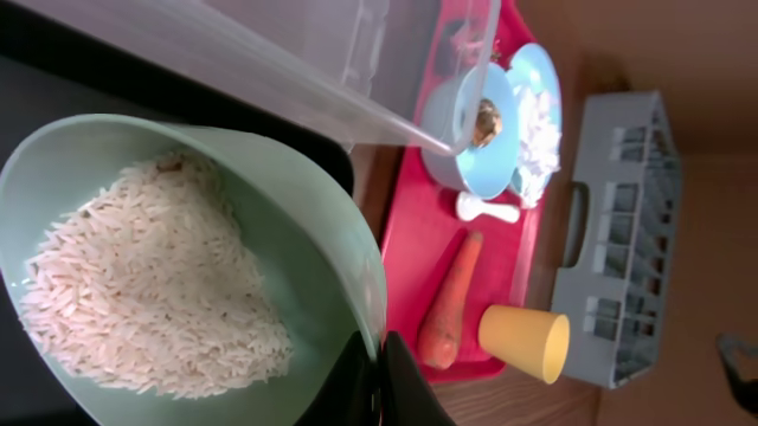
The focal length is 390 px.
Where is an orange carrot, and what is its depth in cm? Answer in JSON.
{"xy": [441, 330], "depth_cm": 34.8}
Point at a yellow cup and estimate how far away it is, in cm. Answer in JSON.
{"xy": [525, 335], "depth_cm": 40.6}
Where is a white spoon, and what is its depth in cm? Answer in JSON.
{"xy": [471, 206], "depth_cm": 39.5}
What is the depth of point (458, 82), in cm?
21.4
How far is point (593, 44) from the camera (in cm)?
61.9
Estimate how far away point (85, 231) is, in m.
0.127
